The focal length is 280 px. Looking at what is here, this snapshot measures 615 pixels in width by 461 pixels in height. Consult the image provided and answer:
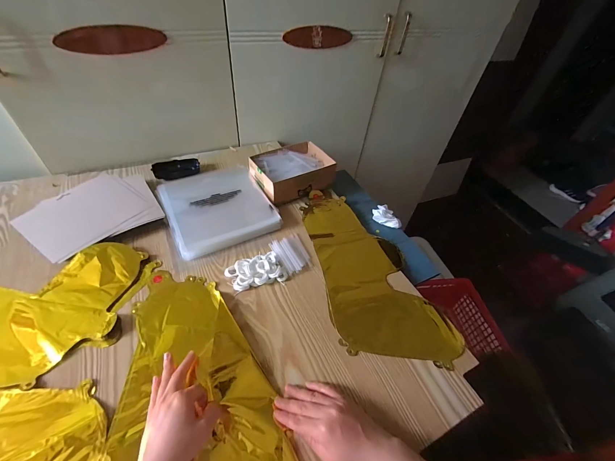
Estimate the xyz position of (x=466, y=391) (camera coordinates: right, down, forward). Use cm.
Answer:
(24.5, 24.9, 42.9)

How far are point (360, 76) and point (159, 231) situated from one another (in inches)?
29.27

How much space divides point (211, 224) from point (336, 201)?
308 mm

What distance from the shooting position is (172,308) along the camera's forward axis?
47.4 centimetres

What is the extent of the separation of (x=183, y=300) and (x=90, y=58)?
0.540 metres

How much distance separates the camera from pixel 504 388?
0.688 meters

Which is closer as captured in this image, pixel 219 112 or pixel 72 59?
pixel 72 59

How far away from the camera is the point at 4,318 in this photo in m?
0.439

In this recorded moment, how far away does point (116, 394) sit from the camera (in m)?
0.387

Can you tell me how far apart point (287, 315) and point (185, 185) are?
0.405 meters

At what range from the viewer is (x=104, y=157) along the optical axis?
2.350ft

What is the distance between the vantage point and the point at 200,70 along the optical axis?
67.8cm

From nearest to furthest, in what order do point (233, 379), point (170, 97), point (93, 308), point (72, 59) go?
point (233, 379)
point (93, 308)
point (72, 59)
point (170, 97)

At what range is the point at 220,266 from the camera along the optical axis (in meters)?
0.544

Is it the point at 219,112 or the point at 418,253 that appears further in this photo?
the point at 219,112

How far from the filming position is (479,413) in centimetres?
70.2

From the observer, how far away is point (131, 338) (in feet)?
1.443

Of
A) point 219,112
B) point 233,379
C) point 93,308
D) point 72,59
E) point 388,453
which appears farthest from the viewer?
point 219,112

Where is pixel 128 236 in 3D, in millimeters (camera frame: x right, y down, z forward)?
(-365, 12, 568)

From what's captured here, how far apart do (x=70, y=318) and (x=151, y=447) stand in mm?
272

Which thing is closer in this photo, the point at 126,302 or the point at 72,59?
the point at 126,302

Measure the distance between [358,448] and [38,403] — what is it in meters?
0.419

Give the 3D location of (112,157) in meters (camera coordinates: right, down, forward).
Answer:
(-0.509, -0.189, 0.726)
